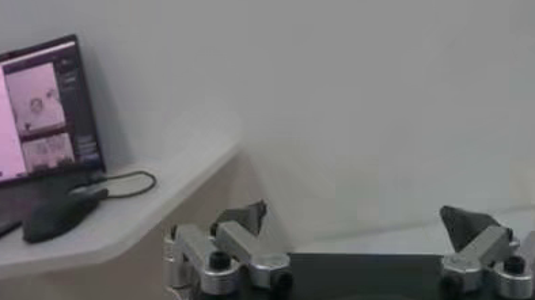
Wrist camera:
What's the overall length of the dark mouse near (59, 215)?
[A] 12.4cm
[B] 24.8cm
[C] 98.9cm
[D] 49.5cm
[A]

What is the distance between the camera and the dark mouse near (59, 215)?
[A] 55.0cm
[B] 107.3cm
[A]

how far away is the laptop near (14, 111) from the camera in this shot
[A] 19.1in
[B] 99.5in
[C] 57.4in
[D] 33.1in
[D]

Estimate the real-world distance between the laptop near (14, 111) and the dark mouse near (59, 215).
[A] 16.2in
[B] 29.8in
[A]

